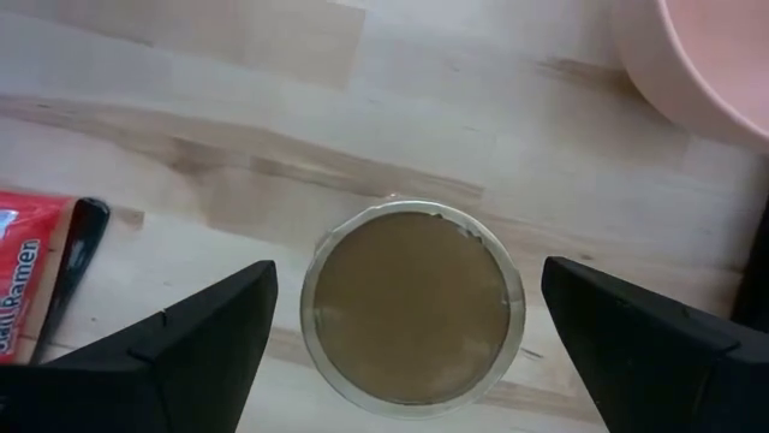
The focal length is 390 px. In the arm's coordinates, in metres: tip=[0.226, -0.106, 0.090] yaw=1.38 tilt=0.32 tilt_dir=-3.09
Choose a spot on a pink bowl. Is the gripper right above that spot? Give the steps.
Pink bowl: pixel (690, 34)
Where the gripper would land: (420, 281)
Gap right in the picture: about 0.135 m
Gap up in the picture: about 0.106 m
Picture right, in the arm's axes = (cos(yaw), sin(yaw)) = (cos(1.38), sin(1.38)) = (0.190, 0.982)
Picture up, in the arm's axes = (-sin(yaw), cos(yaw)) = (-0.982, 0.190)
Move = gap right * picture right + gap up * picture up = 0.135 * (0.190, 0.982) + 0.106 * (-0.982, 0.190) = (-0.078, 0.153) m
New position = tip + move = (0.226, -0.106) + (-0.078, 0.153) = (0.148, 0.047) m
Distance to move = sqrt((-0.078)^2 + 0.153^2) = 0.172 m
Lined up (within 0.02 m)? 0.172 >= 0.02, so no
